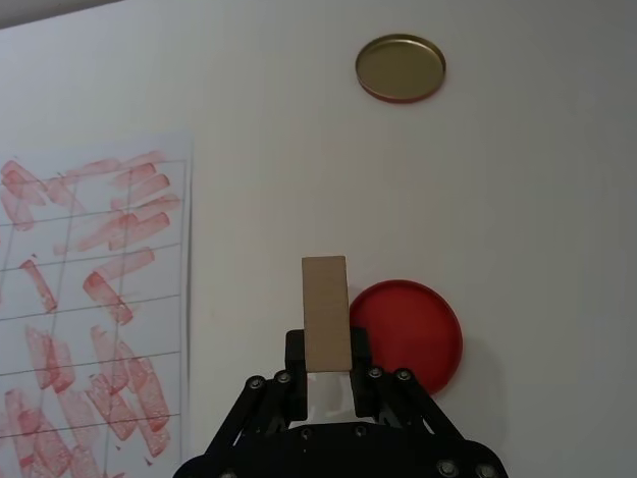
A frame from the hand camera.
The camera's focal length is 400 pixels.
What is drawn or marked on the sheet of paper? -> Grid lines and reddish smudges
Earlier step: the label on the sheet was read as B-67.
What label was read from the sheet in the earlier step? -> B-67
Give the depth of the bare white table near (521,198) relative to the camera. -> Roughly 25 centimeters
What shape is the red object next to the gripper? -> It is round, like a disc.
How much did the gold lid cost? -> The photo doesn't show what the gold lid cost, so I can't tell.
